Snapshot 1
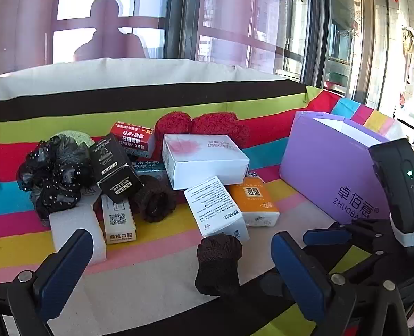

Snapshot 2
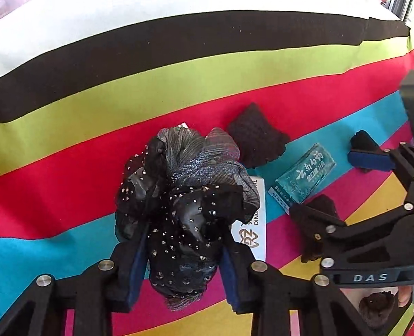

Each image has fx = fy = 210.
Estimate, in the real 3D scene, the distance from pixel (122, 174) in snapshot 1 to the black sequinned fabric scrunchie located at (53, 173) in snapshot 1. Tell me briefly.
I get 8.1cm.
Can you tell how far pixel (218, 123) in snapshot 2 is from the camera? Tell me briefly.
Pixel (218, 123) in snapshot 2 sits about 21.5cm away.
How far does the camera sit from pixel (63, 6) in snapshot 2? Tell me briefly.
Estimated at 10.8cm.
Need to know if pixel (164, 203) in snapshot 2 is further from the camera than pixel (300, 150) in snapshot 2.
No
